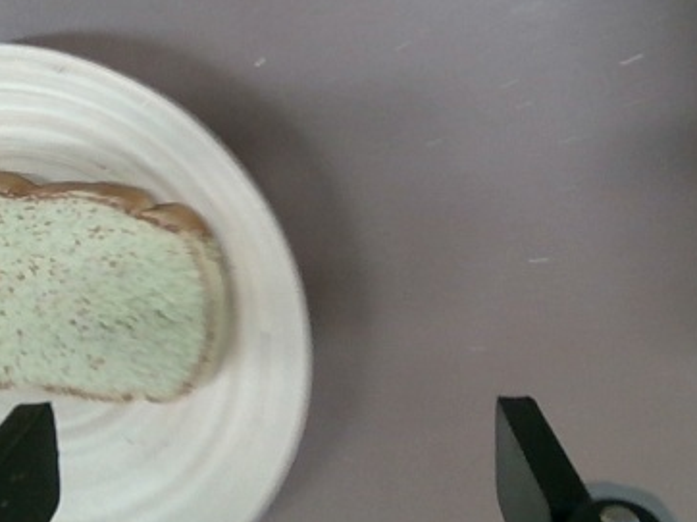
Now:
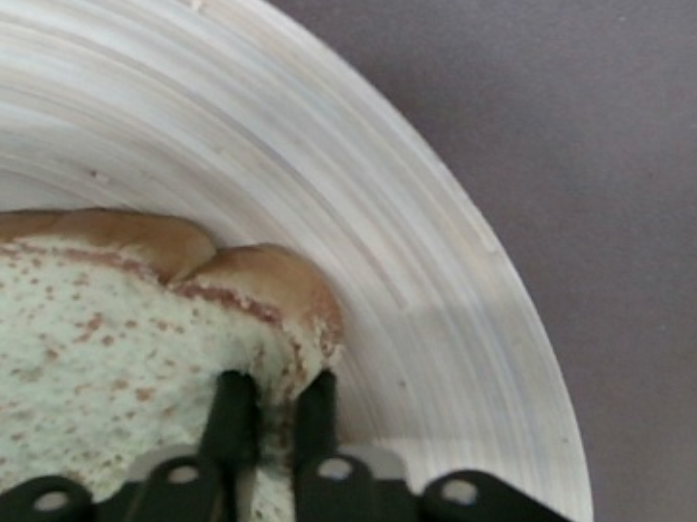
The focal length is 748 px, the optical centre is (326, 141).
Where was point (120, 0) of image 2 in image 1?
[116, 99]
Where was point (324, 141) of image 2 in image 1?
[196, 159]
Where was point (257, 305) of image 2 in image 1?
[168, 225]
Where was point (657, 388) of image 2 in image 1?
[369, 286]
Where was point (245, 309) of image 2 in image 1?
[163, 226]
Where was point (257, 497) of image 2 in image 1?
[166, 312]
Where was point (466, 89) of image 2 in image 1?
[277, 137]
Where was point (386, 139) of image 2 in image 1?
[220, 160]
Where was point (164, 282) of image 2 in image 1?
[127, 212]
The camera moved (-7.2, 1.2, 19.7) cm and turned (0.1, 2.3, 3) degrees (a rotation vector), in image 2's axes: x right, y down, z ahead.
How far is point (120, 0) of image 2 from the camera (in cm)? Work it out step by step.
Match in image 1: (116, 99)
Lens distortion: small
Corrected for the turn = (116, 99) rotated by (-0.1, -2.3, -3) degrees = (81, 112)
Parallax in y = 112 - 0 = 112 px
Pixels from centre = 112 - 141 = -29 px
Depth = (focal length * move down - pixels from centre * move ahead) / parallax = (748 * 1.2 - (-29) * 19.7) / 112 = (897.6 - (-571.3)) / 112 = 1468.9 / 112 = 13.1 cm
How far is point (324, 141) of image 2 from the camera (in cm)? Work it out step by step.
Match in image 1: (196, 159)
Lens distortion: small
Corrected for the turn = (196, 159) rotated by (-0.1, -2.3, -3) degrees = (166, 168)
Parallax in x = 166 - 324 = -158 px
Pixels from centre = 166 - 326 = -160 px
Depth = (focal length * move right - pixels from centre * move ahead) / parallax = (748 * (-7.2) - (-160) * 19.7) / (-158) = (-5385.6 - (-3152)) / (-158) = -2233.6 / (-158) = 14.1 cm
